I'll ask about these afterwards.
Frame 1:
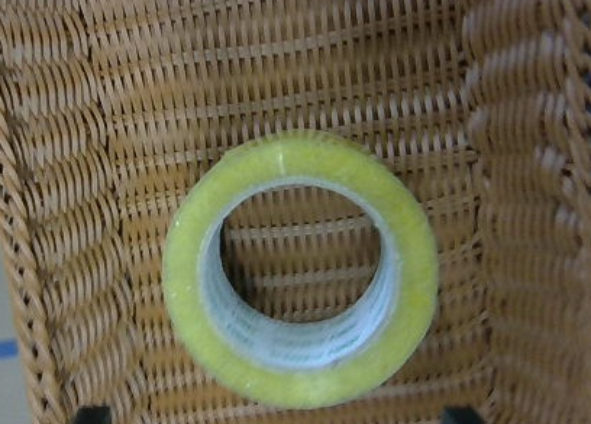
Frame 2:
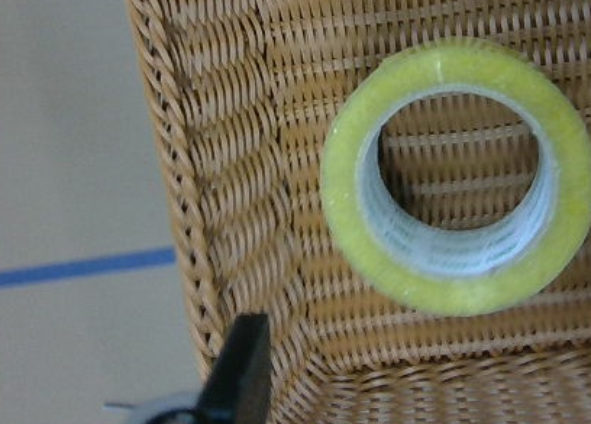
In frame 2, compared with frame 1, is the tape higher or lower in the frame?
Higher
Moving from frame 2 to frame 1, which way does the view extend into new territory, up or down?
Up
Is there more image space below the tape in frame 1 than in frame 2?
No
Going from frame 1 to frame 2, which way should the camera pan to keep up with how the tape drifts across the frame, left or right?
Right
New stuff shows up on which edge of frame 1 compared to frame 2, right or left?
Right
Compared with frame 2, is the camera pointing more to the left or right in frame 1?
Right
